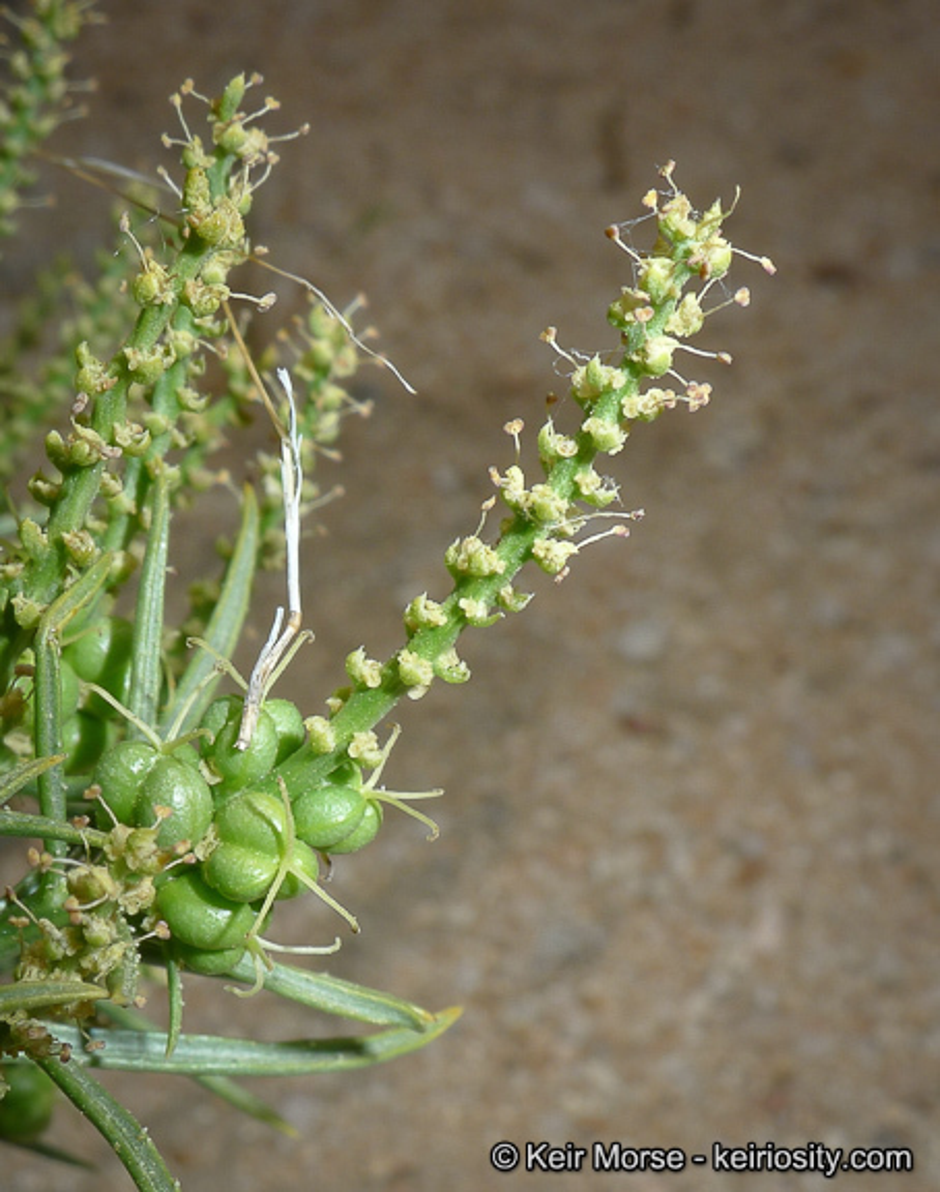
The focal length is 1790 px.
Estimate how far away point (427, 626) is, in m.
0.085
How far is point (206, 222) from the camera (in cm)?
8.5
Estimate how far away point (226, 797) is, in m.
0.087
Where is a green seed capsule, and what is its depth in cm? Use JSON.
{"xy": [203, 915], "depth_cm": 8.5}
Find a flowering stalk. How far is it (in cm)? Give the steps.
Pixel: (560, 483)
Edges: (311, 781), (721, 210)
Apparent span = √((721 − 311)² + (781 − 210)²) = 703 px
Actual span ≈ 3.3 cm
Distance from the camera = focal length × actual span ÷ apparent span = 1790 × 3.3 ÷ 703 = 8.4 cm
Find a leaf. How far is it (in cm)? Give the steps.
Pixel: (251, 1050)
Edges: (73, 1058), (458, 1017)
Apparent span = √((458 − 73)² + (1058 − 1017)²) = 387 px
Actual span ≈ 2.1 cm
Distance from the camera = focal length × actual span ÷ apparent span = 1790 × 2.1 ÷ 387 = 9.7 cm
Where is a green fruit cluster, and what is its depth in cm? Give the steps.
Pixel: (230, 824)
Edges: (102, 828), (361, 783)
Apparent span = √((361 − 102)² + (828 − 783)²) = 263 px
Actual span ≈ 1.3 cm
Distance from the camera = focal length × actual span ÷ apparent span = 1790 × 1.3 ÷ 263 = 8.8 cm
